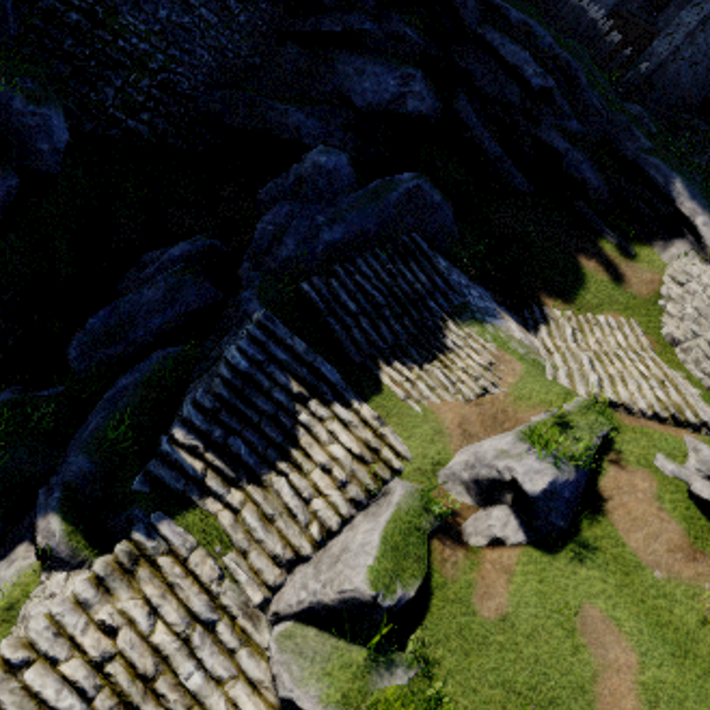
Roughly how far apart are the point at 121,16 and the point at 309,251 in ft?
28.1

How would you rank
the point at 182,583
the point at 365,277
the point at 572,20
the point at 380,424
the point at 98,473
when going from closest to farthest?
the point at 182,583
the point at 98,473
the point at 380,424
the point at 365,277
the point at 572,20

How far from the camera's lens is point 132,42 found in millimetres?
18253

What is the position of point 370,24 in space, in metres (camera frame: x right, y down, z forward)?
(0.46, -9.71, 19.01)

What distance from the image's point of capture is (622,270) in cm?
2076

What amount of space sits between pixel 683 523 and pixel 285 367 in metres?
8.01

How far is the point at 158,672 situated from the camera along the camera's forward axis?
1013cm

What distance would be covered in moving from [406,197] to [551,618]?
10448 millimetres

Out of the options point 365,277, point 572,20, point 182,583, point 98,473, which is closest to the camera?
point 182,583

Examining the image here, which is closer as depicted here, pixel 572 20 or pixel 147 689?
pixel 147 689

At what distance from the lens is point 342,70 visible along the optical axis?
766 inches

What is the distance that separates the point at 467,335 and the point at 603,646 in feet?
23.3

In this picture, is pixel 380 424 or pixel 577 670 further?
pixel 380 424

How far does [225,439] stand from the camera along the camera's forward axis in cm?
1225

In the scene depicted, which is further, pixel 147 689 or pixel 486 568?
pixel 486 568

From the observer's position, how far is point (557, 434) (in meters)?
12.5

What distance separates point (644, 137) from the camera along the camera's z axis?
21046mm

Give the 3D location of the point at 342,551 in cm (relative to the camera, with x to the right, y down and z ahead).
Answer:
(-15, 298, 1147)

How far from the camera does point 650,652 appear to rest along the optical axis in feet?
37.5

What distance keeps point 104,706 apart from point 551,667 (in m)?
6.36

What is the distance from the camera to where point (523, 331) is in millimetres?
18167

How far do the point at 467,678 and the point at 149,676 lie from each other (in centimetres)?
448

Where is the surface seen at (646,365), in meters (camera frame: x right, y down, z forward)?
(7.74, 0.20, 18.04)
